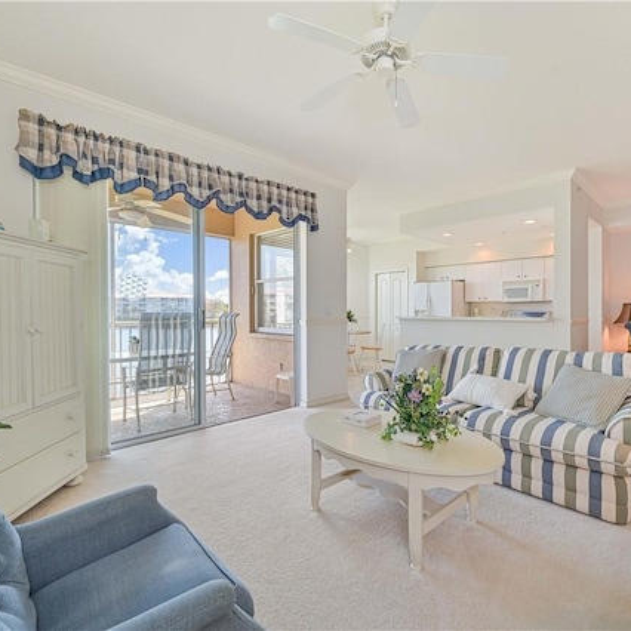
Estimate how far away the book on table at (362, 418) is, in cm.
245.1
